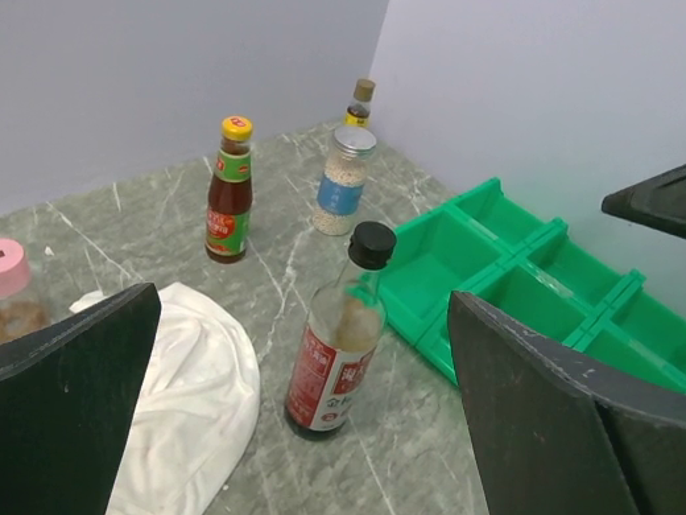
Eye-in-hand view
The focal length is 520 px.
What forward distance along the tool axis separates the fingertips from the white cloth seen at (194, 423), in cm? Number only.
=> 9.0
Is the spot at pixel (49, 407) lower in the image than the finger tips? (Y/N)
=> Y
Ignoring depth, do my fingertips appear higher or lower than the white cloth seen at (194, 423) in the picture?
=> higher
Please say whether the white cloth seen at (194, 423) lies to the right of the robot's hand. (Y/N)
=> N
